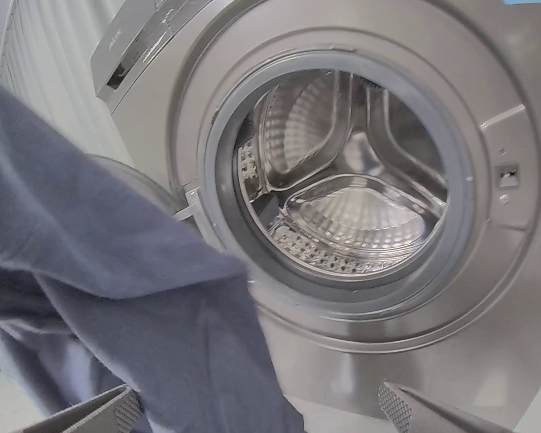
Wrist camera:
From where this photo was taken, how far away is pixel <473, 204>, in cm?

19.4 cm

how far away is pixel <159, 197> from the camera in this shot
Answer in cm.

35.2 cm

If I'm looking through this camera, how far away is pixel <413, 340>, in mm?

272 mm

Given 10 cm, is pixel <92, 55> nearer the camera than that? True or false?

False

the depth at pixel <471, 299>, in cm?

21.9 cm

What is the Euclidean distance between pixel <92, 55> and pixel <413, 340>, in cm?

68.4 cm

